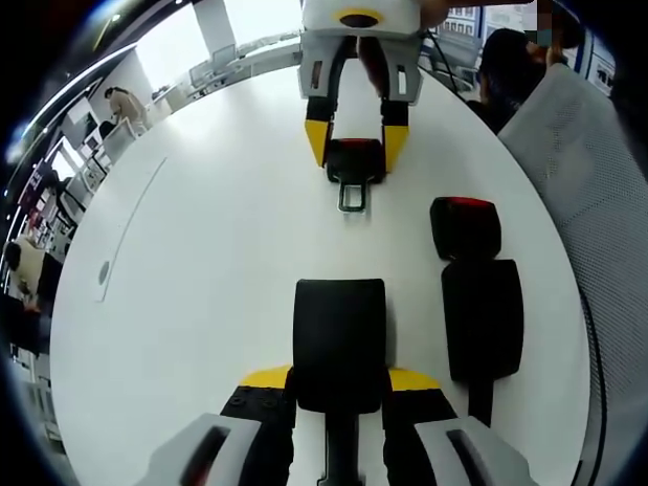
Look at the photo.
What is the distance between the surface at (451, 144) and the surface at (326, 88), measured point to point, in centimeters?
16.3 centimeters
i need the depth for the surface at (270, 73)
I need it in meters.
0.511 meters
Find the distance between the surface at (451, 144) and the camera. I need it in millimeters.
221 millimeters
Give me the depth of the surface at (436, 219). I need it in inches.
6.0 inches
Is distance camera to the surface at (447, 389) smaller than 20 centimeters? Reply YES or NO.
YES
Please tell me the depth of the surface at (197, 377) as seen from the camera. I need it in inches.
5.2 inches
